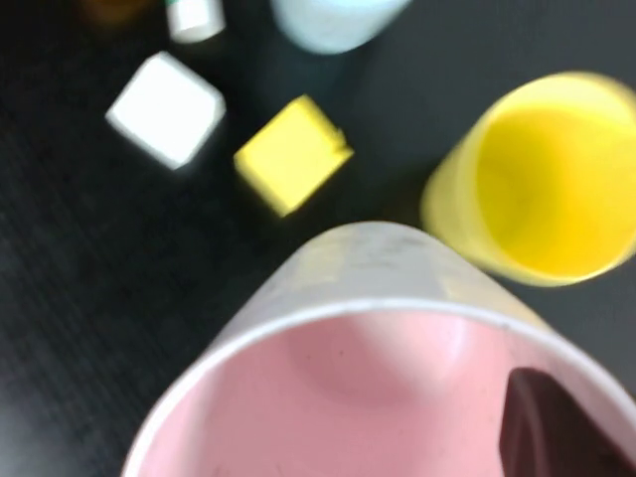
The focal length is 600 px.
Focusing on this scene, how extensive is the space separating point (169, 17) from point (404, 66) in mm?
121

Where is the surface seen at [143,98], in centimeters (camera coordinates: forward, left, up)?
(29.1, 8.0, 7.1)

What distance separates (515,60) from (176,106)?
0.179 m

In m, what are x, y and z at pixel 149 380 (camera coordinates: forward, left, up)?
(0.297, 0.079, -0.066)

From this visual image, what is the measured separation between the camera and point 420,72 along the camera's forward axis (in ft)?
1.030

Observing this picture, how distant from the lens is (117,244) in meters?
0.295

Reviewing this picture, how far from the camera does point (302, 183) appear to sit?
0.266m

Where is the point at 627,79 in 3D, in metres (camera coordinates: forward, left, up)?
(0.329, -0.173, 0.091)

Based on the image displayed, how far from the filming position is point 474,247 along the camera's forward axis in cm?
25.4

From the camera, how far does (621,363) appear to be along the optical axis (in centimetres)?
32.8

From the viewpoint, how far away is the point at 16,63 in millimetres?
290

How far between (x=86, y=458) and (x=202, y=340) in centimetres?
7.8

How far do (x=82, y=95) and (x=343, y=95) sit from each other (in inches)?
5.04

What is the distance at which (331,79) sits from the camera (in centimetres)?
30.8

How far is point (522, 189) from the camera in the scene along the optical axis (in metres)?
0.298

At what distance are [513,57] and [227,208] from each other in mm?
171

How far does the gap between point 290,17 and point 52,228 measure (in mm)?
152

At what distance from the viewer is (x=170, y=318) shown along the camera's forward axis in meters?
0.298
